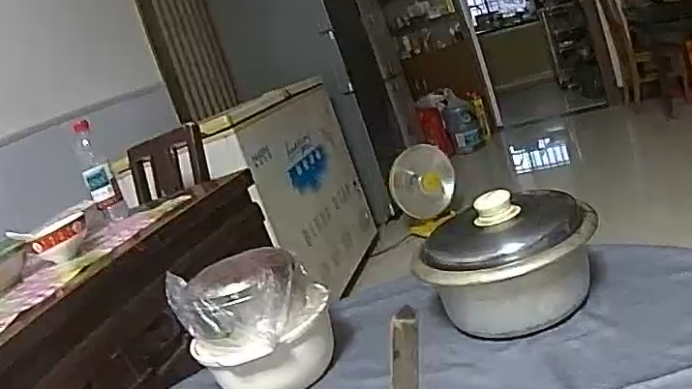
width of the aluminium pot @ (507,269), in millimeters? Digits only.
205
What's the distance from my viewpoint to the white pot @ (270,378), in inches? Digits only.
26.3
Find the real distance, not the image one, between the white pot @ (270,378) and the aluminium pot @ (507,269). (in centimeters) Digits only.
29.4
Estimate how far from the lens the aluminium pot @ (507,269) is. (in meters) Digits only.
0.606
